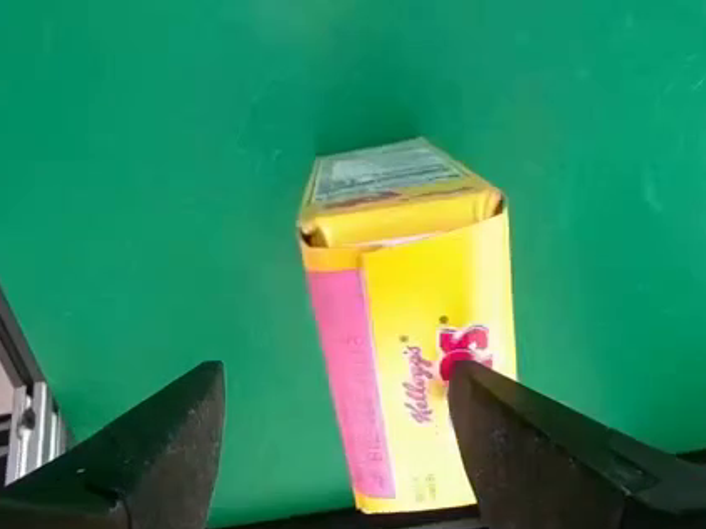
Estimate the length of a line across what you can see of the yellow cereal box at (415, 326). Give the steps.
Real size ≈ 4.1 cm
Edges: (321, 344), (513, 309)
Apparent size = √((513 − 321)² + (344 − 309)²) = 195 px
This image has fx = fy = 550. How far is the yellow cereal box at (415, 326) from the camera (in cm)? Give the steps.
Depth = focal length × real size / apparent size = 550 × 4.1 / 195 = 11.6 cm
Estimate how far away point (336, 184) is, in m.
0.152
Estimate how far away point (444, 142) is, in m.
0.219
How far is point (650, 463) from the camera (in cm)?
6.6
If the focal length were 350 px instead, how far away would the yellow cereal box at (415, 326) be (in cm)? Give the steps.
Depth = focal length × real size / apparent size = 350 × 4.1 / 195 = 7.4 cm
